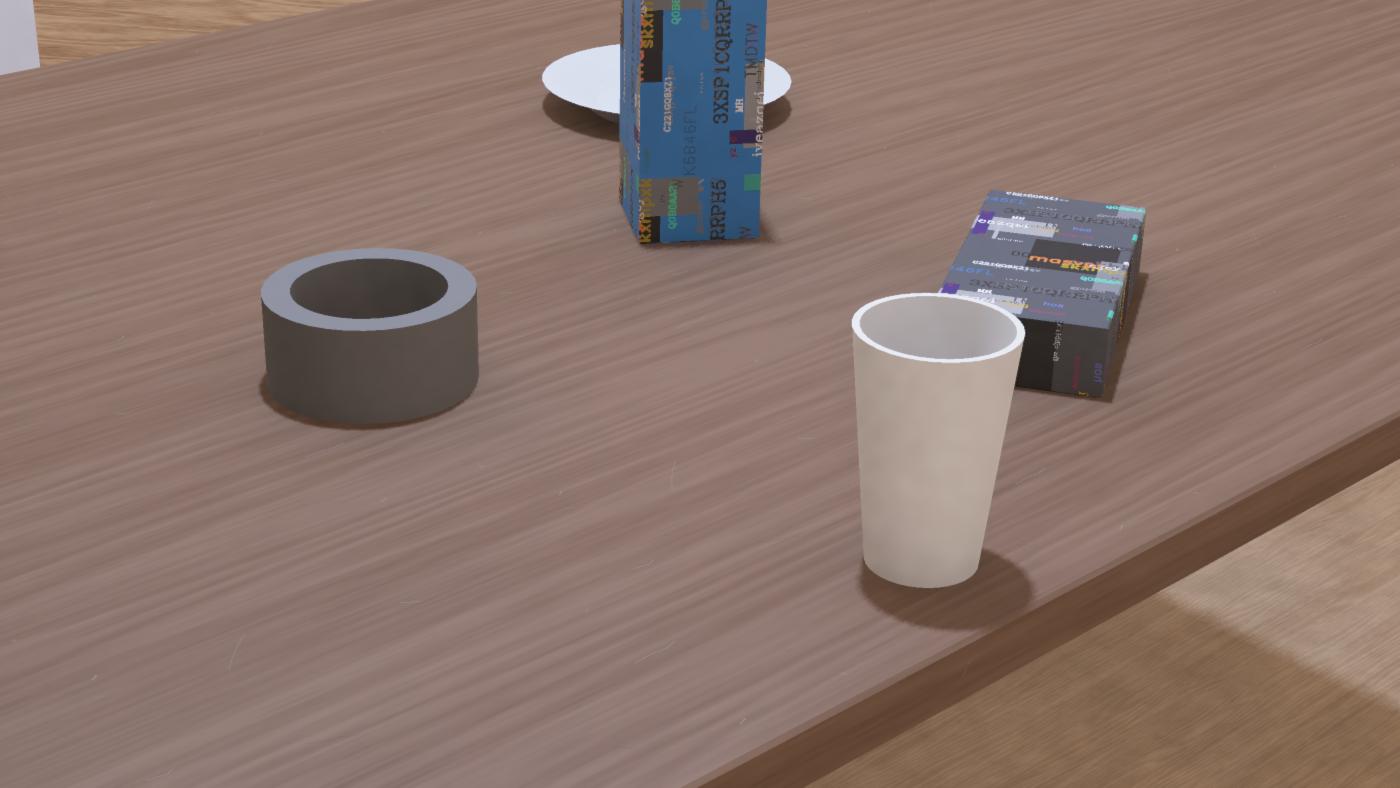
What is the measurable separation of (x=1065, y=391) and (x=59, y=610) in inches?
19.26

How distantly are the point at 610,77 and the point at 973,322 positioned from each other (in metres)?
0.65

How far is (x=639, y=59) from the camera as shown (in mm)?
1207

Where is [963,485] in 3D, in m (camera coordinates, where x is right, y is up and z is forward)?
(0.106, -0.037, 0.885)

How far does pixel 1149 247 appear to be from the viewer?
1263 mm

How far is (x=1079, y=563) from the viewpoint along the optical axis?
0.93 metres

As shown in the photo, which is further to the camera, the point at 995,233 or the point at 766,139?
the point at 766,139

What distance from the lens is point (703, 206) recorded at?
1.25 meters

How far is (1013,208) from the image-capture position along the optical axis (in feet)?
3.96

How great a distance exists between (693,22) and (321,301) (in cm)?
26.5

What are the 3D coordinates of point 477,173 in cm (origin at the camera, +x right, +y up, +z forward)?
(-13.7, 13.6, 135.2)

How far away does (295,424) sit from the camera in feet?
3.39

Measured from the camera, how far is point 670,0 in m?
1.19

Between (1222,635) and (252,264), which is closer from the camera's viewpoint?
(252,264)

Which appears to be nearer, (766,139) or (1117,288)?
(1117,288)

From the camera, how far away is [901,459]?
880 mm

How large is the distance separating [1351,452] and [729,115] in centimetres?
39.0
